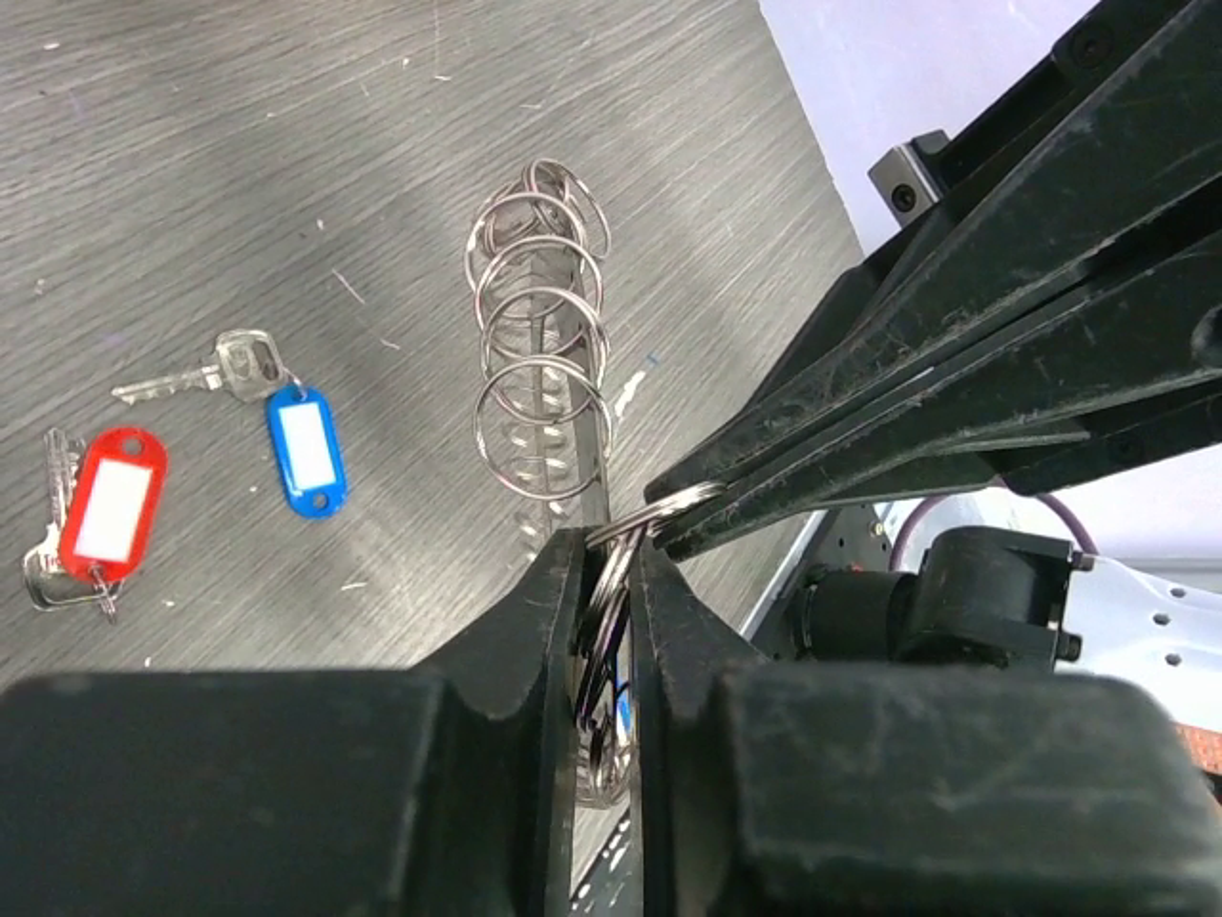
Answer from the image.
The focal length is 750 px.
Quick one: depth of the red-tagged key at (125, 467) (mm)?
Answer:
Approx. 229 millimeters
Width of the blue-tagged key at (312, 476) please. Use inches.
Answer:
Approx. 0.8 inches
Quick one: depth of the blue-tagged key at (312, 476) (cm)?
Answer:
Approx. 26.8 centimeters
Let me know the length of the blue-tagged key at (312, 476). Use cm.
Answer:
Approx. 4.8 centimeters
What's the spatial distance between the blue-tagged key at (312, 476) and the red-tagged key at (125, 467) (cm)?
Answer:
Approx. 5.8 centimeters
